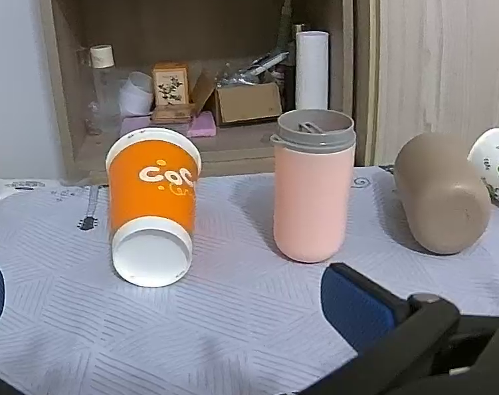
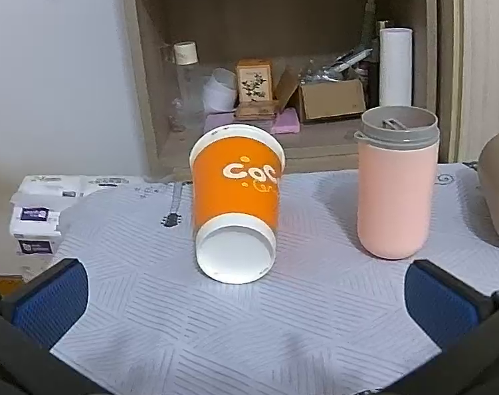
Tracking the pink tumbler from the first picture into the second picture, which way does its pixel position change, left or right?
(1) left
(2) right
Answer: 2
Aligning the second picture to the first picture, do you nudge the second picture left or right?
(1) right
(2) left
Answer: 2
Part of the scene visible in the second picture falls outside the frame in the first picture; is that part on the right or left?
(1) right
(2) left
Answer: 2
